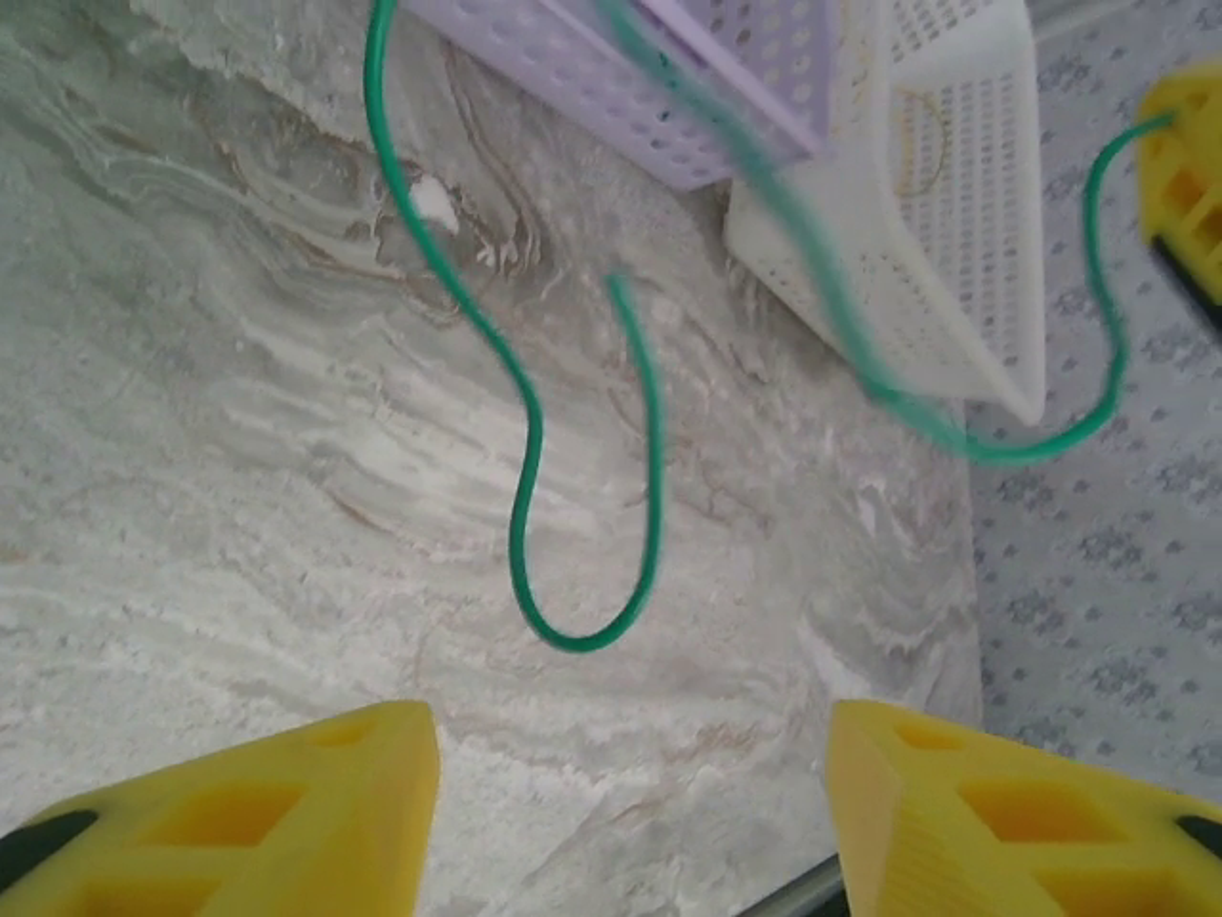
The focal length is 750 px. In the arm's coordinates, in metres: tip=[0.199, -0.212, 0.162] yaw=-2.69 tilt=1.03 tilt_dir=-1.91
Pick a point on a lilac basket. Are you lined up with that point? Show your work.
Lilac basket: at (757, 52)
Spot straight below the gripper: (179, 674)
Offset right in the picture ≈ 0.205 m
Offset up in the picture ≈ 0.280 m
Picture right, in the arm's axes = (cos(yaw), sin(yaw)) = (cos(-2.69), sin(-2.69)) = (-0.900, -0.436)
Picture up, in the arm's axes = (-sin(yaw), cos(yaw)) = (0.436, -0.900)
Move = offset right * picture right + offset up * picture up = 0.205 * (-0.900, -0.436) + 0.280 * (0.436, -0.900) = (-0.062, -0.341) m
Goal = tip + move = (0.199, -0.212) + (-0.062, -0.341) = (0.137, -0.553) m
Distance to move = sqrt((-0.062)^2 + (-0.341)^2) = 0.347 m
Lined up (within 0.02 m)? 0.347 >= 0.02, so no
